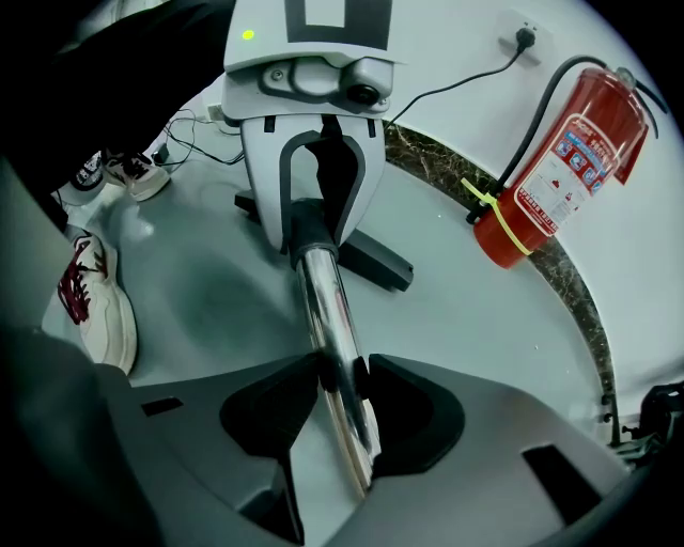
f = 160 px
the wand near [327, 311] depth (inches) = 4.3
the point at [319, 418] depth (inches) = 5.1
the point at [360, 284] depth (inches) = 8.0
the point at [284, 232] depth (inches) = 4.6
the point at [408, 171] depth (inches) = 14.0
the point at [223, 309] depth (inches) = 6.5
